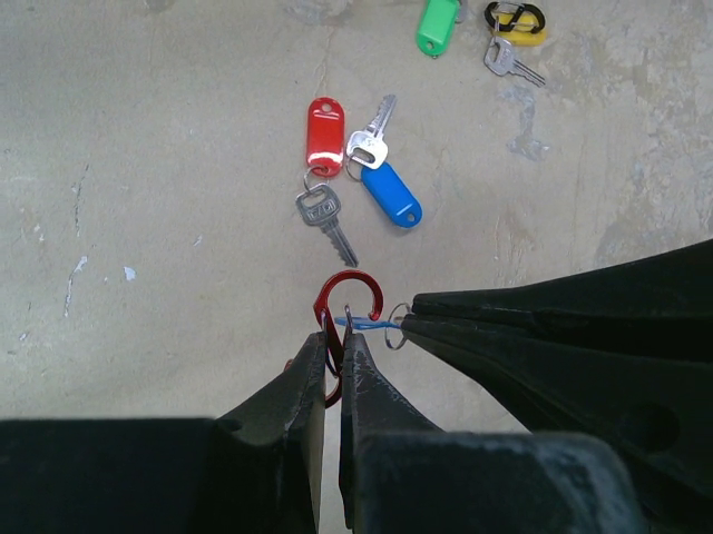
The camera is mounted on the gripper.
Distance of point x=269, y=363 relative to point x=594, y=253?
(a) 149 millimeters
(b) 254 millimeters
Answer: b
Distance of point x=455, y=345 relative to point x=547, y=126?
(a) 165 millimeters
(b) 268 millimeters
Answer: b
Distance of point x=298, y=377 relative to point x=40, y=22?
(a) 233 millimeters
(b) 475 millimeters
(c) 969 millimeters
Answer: a
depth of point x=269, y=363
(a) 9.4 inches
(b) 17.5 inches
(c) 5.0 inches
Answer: a
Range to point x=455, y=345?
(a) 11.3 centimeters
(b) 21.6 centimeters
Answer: a
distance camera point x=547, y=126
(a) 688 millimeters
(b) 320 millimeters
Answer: b
